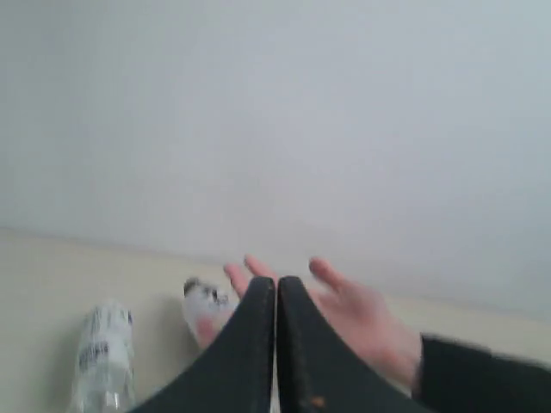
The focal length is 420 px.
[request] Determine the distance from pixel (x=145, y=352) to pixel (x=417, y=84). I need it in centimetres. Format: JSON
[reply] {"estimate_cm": 52.4}
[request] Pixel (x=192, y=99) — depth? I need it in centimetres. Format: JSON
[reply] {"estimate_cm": 69.0}
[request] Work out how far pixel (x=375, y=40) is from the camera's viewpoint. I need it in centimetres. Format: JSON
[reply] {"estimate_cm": 60.2}
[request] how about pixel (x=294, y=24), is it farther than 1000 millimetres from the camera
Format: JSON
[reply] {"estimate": false}
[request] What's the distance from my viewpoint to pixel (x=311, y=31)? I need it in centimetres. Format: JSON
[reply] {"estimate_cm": 61.5}
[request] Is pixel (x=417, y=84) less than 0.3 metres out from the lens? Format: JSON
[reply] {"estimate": false}
